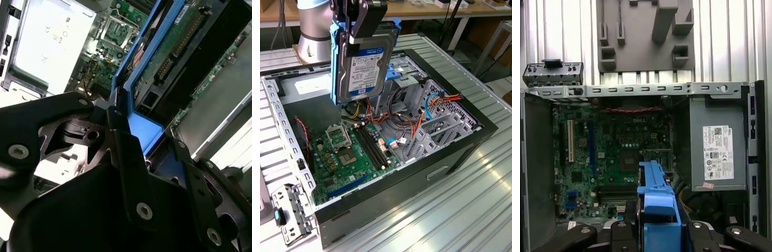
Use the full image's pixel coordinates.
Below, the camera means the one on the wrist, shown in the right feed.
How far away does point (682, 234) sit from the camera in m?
0.117

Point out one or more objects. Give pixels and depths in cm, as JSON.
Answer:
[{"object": "grey power-supply box", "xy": [718, 152], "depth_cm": 30.8}, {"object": "blue rail", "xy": [656, 203], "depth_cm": 12.1}, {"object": "motherboard", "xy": [613, 152], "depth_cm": 44.1}]

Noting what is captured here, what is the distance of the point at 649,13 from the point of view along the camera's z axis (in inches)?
17.88

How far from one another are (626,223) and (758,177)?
0.834 feet

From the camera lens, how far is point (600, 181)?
0.440 meters

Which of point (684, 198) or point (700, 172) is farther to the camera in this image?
point (684, 198)

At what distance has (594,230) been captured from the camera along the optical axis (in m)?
0.103

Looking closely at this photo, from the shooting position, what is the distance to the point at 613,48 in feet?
1.365

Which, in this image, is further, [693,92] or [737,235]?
[693,92]

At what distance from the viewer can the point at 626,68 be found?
0.453 meters

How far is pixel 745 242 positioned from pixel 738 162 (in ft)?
0.748

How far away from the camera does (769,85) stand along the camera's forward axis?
471 millimetres

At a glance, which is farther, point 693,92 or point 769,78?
point 769,78

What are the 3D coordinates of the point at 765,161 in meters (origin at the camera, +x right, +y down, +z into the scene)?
(0.165, 0.049, 0.298)

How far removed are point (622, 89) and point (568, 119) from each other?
7.85 inches

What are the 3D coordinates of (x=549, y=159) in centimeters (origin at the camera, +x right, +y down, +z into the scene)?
(-19.2, 6.8, 41.9)

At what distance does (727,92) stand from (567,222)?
15.67 inches

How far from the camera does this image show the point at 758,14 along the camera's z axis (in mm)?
472
